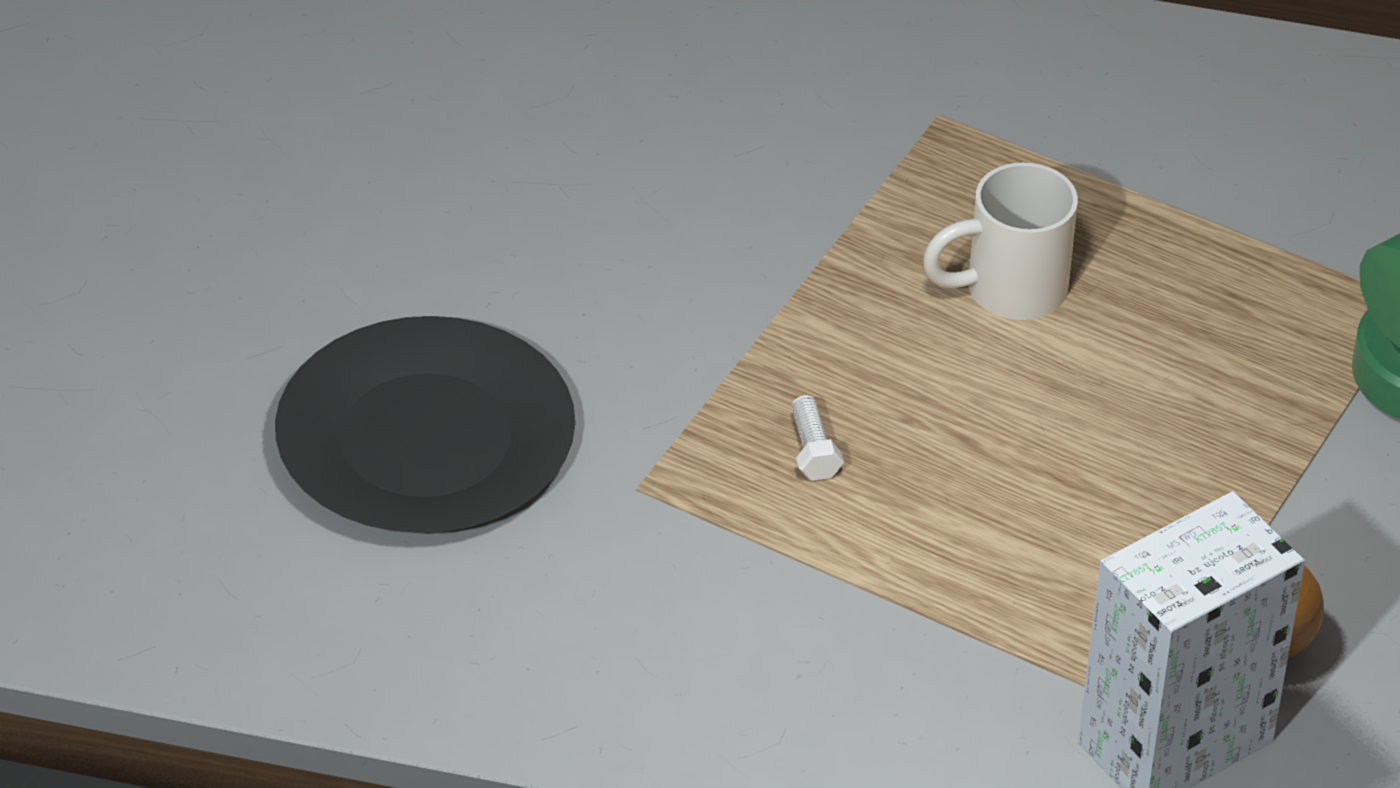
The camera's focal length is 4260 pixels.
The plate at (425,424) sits 2.69 meters from the camera.
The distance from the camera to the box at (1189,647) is 2.40 meters.
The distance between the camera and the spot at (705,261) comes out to 2.80 meters.
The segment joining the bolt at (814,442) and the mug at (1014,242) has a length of 0.19 meters.
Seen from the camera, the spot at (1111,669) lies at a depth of 2.45 meters.
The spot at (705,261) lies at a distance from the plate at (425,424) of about 0.24 meters.
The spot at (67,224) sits 2.82 meters from the camera.
